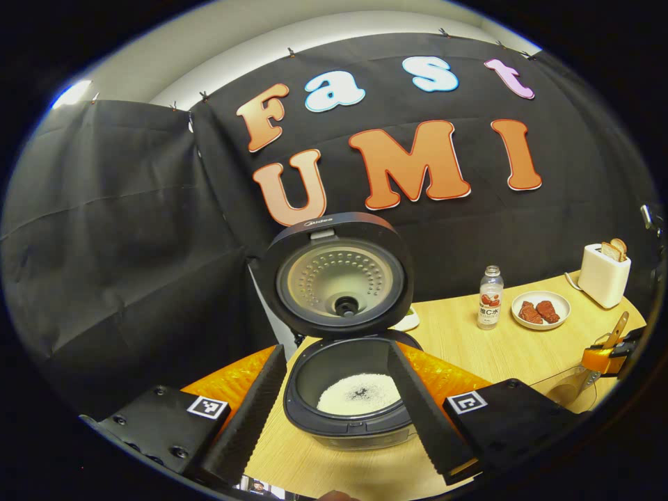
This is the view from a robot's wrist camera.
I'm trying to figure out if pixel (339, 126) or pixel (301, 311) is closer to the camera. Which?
pixel (301, 311)
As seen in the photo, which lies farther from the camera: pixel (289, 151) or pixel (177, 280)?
pixel (289, 151)
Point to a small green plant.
The camera can't see the small green plant from here.
